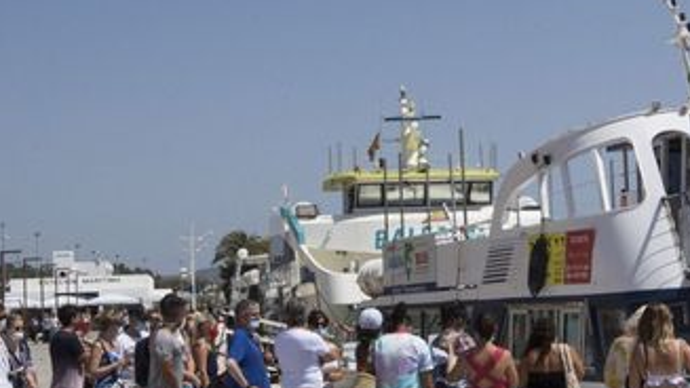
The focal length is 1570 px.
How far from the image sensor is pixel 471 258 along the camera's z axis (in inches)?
822

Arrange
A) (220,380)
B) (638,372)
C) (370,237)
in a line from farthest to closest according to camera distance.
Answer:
(370,237) > (220,380) > (638,372)

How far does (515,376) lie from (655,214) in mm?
5644

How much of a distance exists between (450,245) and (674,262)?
20.5ft

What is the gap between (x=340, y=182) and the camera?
125 ft

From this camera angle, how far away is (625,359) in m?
12.8

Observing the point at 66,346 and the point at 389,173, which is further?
the point at 389,173

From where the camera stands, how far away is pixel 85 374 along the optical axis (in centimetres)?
1389

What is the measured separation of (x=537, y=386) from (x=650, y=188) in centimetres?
507

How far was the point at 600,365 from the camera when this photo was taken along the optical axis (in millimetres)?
17120

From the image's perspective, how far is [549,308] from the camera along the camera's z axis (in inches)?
704

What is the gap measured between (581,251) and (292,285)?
26376 mm

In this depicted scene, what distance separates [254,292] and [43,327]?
2368 centimetres

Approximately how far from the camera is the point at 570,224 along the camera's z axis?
17408 mm

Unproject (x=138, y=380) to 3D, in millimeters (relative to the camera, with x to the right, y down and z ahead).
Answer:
(-1759, 1592, 13511)

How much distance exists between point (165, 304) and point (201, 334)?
0.71 m

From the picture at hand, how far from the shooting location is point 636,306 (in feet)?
52.5

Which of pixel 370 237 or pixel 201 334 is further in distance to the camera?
pixel 370 237

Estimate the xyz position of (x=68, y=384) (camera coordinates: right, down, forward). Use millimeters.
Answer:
(-2329, 1612, 13411)

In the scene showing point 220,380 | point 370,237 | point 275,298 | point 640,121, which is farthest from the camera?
point 275,298

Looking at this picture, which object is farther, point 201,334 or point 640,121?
point 640,121

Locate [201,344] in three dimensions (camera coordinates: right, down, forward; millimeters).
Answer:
(-1192, 1257, 13168)

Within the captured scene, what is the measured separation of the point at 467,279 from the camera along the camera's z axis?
827 inches
